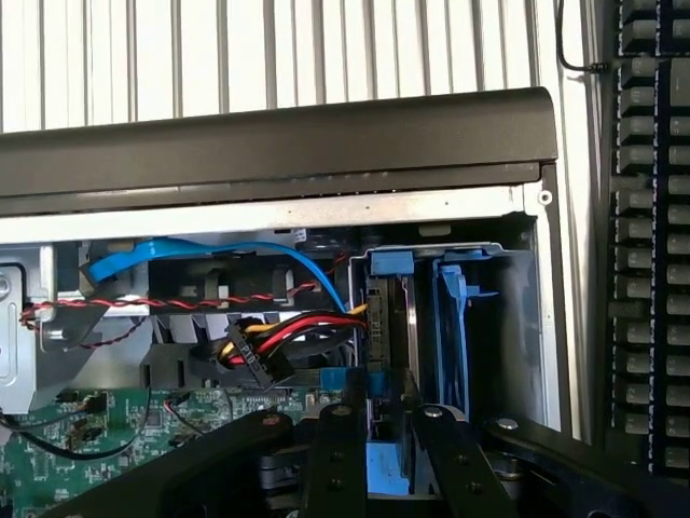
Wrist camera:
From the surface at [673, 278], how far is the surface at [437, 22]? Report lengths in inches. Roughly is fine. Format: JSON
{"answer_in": 10}
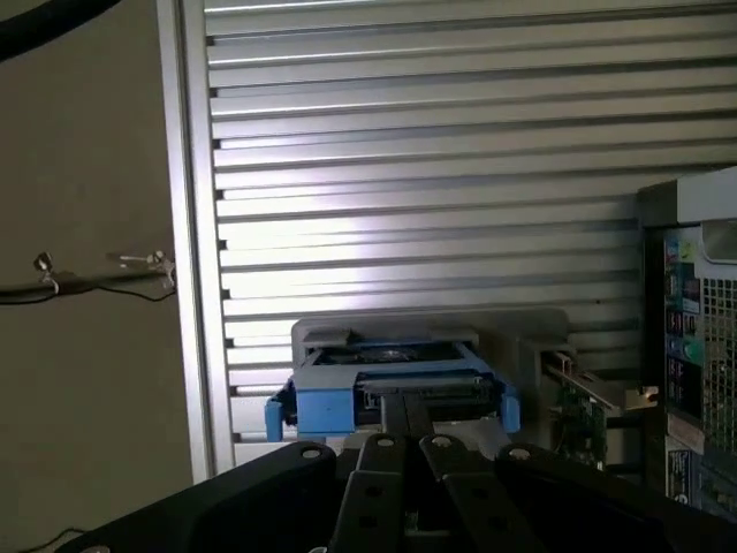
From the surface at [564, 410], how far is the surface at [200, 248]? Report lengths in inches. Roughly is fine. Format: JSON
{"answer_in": 12}
